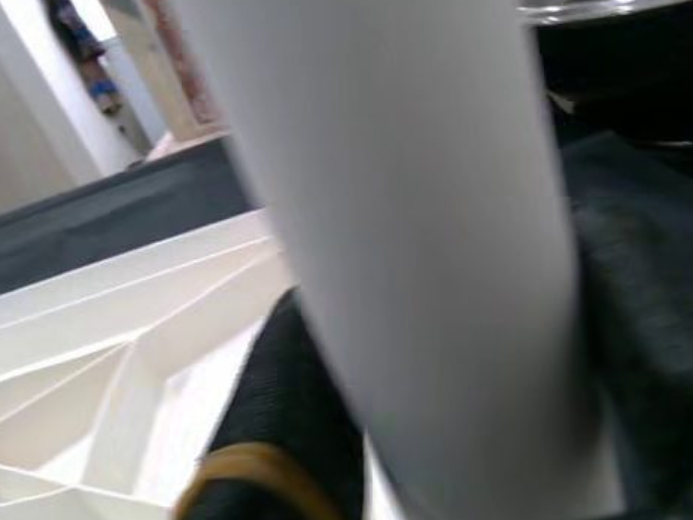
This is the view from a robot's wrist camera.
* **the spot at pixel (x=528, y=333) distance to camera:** 6.3cm
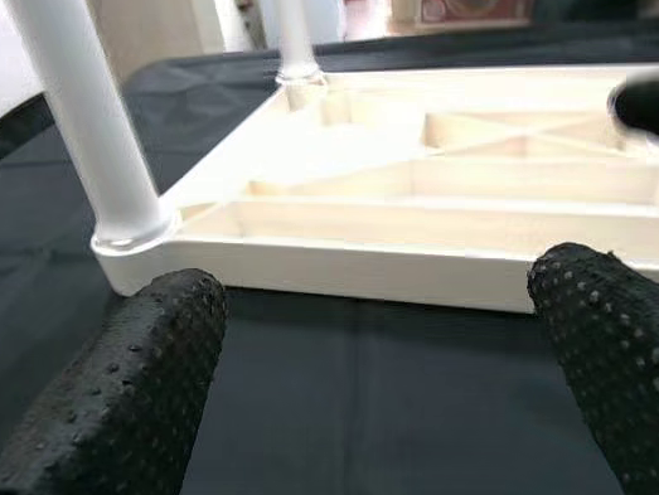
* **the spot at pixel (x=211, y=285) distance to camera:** 9.4cm
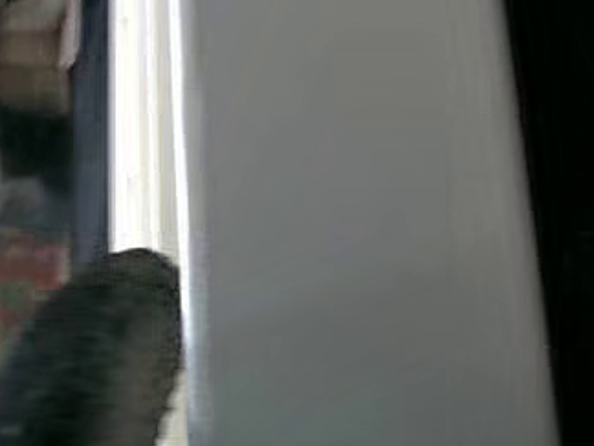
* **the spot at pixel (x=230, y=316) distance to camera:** 7.0cm
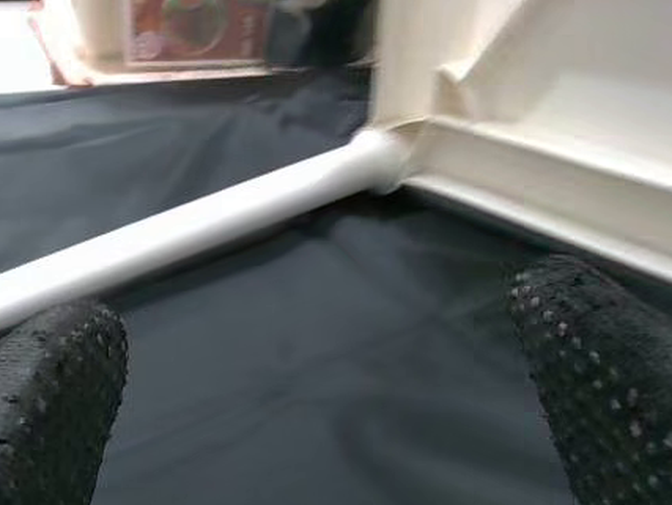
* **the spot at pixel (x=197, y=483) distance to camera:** 24.4cm
